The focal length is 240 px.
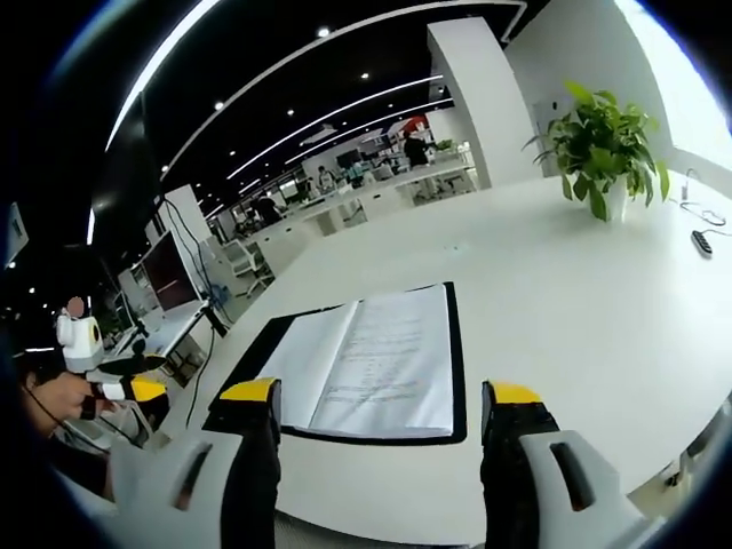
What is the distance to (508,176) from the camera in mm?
2287

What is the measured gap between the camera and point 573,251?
38.0cm

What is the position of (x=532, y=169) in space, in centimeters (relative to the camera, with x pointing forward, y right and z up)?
(217.5, 182.8, 128.3)

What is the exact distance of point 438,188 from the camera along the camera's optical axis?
4.175 m

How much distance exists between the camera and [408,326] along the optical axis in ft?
1.268

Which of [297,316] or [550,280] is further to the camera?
[297,316]

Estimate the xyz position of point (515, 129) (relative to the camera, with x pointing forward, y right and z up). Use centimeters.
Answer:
(198.3, 155.8, 167.6)

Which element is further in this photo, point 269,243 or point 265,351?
point 269,243

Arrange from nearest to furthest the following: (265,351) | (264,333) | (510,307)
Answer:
(510,307), (265,351), (264,333)

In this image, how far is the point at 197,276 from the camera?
3.382 m

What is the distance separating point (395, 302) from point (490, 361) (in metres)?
0.225

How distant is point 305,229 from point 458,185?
2750 mm

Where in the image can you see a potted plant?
(601, 153)

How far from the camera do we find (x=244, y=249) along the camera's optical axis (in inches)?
114.98

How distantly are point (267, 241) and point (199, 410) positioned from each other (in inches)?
106.93

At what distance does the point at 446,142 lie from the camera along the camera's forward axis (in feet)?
14.713

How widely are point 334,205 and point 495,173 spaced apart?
190.1cm

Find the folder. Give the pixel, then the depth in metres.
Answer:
[360, 361], 0.351 metres

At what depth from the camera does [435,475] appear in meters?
0.175
